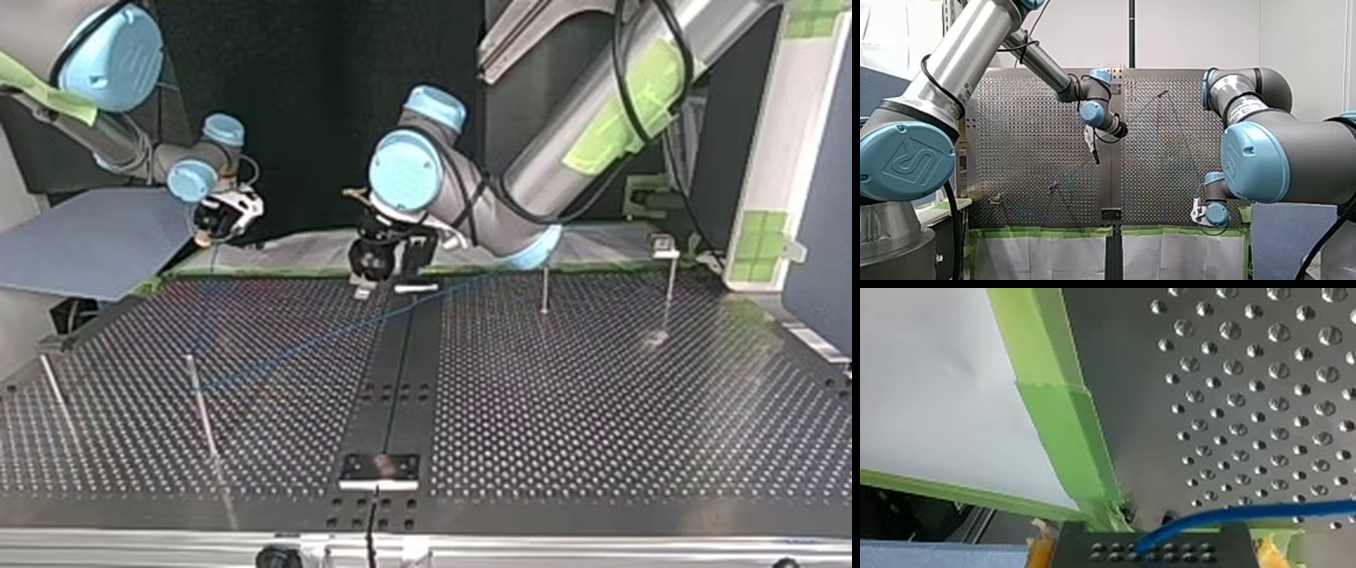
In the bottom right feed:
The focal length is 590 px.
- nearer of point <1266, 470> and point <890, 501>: Point <1266, 470>.
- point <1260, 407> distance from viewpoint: 27.8 cm.
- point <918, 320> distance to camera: 32.6 cm.
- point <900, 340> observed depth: 34.6 cm.
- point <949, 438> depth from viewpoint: 40.6 cm.
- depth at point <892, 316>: 33.2 cm.
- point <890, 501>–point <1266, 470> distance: 73.4 cm.
